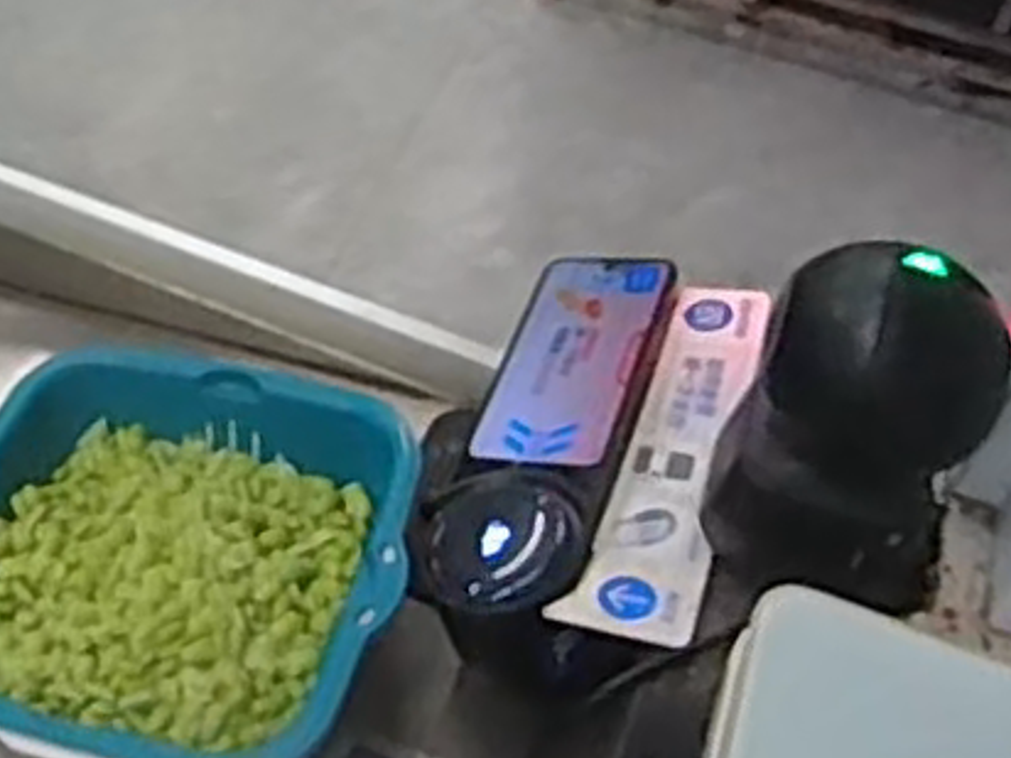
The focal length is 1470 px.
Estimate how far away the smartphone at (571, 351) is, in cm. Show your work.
Opposite edges: (611, 258), (533, 464)
Physical span parallel to the image plane: about 11.7 cm
Span in pixels = sqrt((611 - 533)^2 + (464 - 258)^2) = 220 px
Depth = focal length * physical span / span in pixels = 1470 * 11.7 / 220 = 78.2 cm
